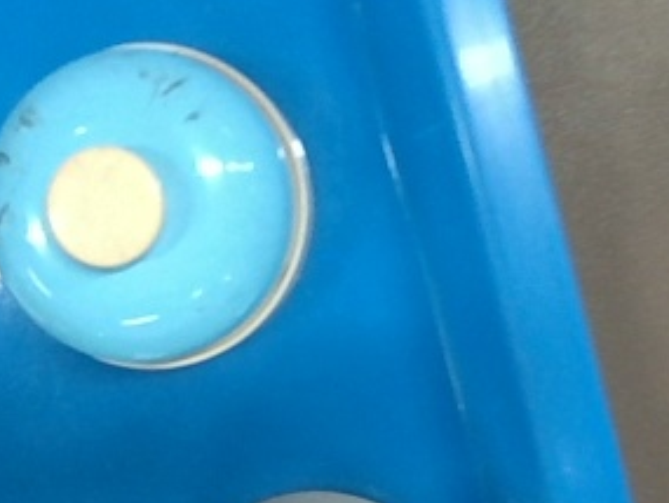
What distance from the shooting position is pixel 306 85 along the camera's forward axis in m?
0.191

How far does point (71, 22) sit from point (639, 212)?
12.4 centimetres

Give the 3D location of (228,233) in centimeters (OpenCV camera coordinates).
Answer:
(-1.9, -0.3, 15.9)

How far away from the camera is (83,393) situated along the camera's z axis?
0.644ft

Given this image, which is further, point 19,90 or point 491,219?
point 19,90

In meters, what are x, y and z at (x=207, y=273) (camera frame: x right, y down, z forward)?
(-0.022, 0.004, 0.158)

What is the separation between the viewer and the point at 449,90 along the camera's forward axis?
0.525 feet

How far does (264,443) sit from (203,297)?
0.049m

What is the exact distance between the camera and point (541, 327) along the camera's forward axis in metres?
0.160

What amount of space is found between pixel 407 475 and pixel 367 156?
68 mm

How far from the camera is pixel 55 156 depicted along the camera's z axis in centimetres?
15.5

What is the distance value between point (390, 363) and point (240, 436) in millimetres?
36

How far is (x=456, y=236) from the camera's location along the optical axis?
0.173 m

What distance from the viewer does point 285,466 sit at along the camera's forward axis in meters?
0.194

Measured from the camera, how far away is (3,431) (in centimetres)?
19.7

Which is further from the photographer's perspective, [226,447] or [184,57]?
[226,447]

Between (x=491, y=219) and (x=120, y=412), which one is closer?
(x=491, y=219)

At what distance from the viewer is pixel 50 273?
0.507ft

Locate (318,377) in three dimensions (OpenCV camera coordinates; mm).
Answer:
(-4, 27, 193)
